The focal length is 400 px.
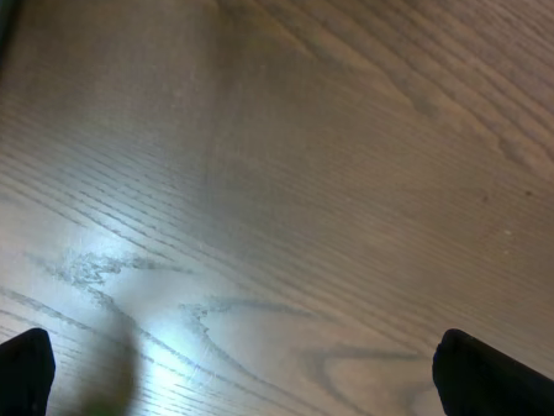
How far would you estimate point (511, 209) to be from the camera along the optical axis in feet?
1.145

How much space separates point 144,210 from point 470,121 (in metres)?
0.259

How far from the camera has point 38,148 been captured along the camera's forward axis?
263mm

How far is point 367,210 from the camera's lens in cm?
32.3

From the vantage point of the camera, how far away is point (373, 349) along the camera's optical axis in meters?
0.354

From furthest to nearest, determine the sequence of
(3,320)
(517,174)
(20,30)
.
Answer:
1. (517,174)
2. (3,320)
3. (20,30)

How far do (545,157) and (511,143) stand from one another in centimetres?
3.5

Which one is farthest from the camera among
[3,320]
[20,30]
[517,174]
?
[517,174]

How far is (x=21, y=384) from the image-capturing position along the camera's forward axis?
0.082m

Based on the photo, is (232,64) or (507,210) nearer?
(232,64)

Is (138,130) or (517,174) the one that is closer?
(138,130)

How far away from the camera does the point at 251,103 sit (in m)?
0.286

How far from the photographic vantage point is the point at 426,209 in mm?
333

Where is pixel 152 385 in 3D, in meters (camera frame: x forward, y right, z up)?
(0.320, -0.103, -0.146)

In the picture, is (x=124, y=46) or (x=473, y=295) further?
(x=473, y=295)

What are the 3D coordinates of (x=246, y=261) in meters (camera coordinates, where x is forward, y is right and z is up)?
(0.312, -0.025, -0.041)

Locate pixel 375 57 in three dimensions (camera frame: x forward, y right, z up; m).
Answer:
(0.297, 0.071, 0.109)

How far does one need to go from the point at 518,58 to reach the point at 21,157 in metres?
0.373

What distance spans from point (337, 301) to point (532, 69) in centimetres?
23.6

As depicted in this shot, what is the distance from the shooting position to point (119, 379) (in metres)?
0.312

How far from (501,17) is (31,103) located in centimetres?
34.3

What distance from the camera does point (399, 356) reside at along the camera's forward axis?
0.361 metres

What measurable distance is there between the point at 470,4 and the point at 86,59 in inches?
10.86
